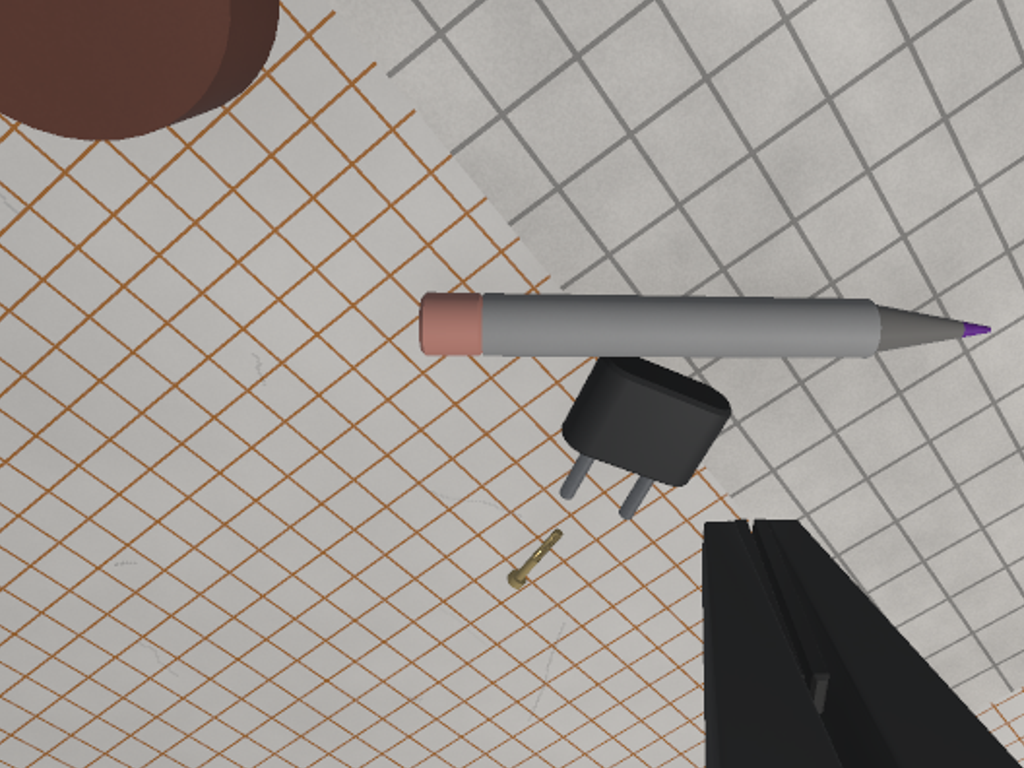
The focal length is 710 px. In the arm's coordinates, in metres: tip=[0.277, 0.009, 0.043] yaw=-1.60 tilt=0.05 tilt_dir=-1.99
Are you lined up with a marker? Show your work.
Marker: at (672, 326)
Going straight down, the gripper lands at: (670, 346)
Gap right in the image ≈ 0.000 m
Gap up in the image ≈ 0.005 m
Image right, in the arm's axes = (cos(yaw), sin(yaw)) = (cos(-1.60), sin(-1.60)) = (-0.029, -1.000)
Image up, in the arm's axes = (-sin(yaw), cos(yaw)) = (1.000, -0.029)
Move = gap right × image right + gap up × image up = 0.000 × (-0.029, -1.000) + 0.005 × (1.000, -0.029) = (0.005, 0.000) m
New position = tip + move = (0.277, 0.009) + (0.005, 0.000) = (0.282, 0.009) m
Length of the move = √(0.005² + 0.000²) = 0.005 m
Lined up (within 0.02 m)? 0.005 < 0.02, so yes
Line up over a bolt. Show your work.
Bolt: at (520, 575)
Going straight down, the gripper lands at: (670, 346)
Gap right in the image ≈ -0.041 m
Gap up in the image ≈ -0.083 m
Image right, in the arm's axes = (cos(yaw), sin(yaw)) = (cos(-1.60), sin(-1.60)) = (-0.029, -1.000)
Image up, in the arm's axes = (-sin(yaw), cos(yaw)) = (1.000, -0.029)
Move = gap right × image right + gap up × image up = -0.041 × (-0.029, -1.000) + (-0.083) × (1.000, -0.029) = (-0.082, 0.043) m
New position = tip + move = (0.277, 0.009) + (-0.082, 0.043) = (0.195, 0.052) m
Length of the move = √((-0.082)² + 0.043²) = 0.093 m
Lined up to begin with (within 0.02 m)? 0.093 ≥ 0.02, so no
